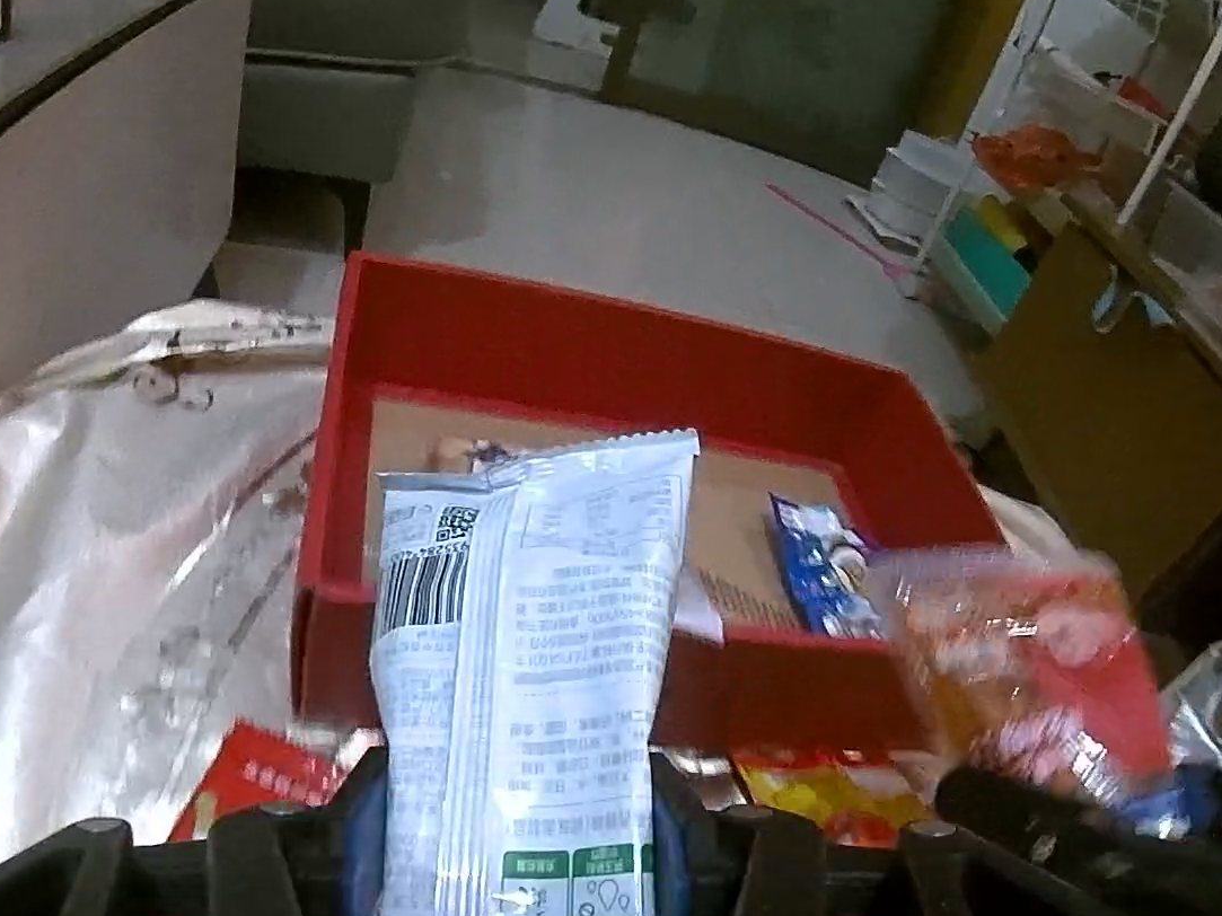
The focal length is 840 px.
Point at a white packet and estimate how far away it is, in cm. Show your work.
Position in the image: (524, 591)
Opposite edges: (380, 704), (651, 723)
Apparent size = sqrt((651 - 380)**2 + (723 - 704)**2) = 272 px
True size ~ 4.7 cm
Distance = focal length * true size / apparent size = 840 * 4.7 / 272 = 14.5 cm
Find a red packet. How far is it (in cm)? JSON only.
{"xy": [255, 769], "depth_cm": 24.0}
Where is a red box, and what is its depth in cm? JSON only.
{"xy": [555, 362], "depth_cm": 37.8}
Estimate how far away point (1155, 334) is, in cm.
62.4
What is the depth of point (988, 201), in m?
1.084
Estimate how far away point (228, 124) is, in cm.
63.0
